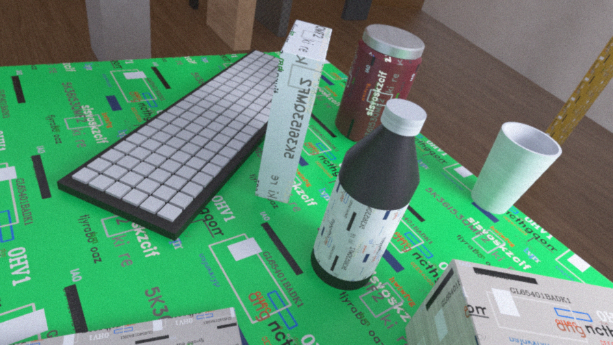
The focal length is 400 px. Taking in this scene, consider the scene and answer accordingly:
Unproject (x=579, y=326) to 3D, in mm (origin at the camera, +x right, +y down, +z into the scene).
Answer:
(183, 103, 267)

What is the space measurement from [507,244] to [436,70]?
243.2 centimetres

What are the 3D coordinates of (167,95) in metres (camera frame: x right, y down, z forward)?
(-0.196, -0.109, 0.563)

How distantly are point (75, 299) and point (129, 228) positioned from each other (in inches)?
3.10

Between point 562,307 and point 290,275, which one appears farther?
point 290,275

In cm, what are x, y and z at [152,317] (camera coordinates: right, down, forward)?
(-12.1, 11.3, 31.1)

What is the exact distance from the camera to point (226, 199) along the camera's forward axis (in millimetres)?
428

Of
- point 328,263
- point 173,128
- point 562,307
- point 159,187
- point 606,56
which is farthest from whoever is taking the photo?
point 606,56

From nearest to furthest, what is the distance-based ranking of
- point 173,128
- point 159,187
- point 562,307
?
point 562,307 → point 159,187 → point 173,128

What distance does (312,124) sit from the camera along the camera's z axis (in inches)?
23.06

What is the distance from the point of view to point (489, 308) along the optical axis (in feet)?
0.862

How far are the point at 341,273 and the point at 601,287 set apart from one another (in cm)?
19.9

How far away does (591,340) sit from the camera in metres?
0.260

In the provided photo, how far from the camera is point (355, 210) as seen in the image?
31.2cm

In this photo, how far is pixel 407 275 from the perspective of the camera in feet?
1.312

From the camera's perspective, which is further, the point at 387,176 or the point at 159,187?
the point at 159,187

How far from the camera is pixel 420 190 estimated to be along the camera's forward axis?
1.694ft

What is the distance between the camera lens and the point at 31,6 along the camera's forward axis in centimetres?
211.4

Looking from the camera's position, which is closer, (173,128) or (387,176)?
(387,176)

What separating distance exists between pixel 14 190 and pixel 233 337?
0.848 ft

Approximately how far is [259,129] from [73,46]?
70.43 inches

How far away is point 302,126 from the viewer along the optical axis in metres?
0.381

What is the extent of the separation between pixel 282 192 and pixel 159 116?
0.194m
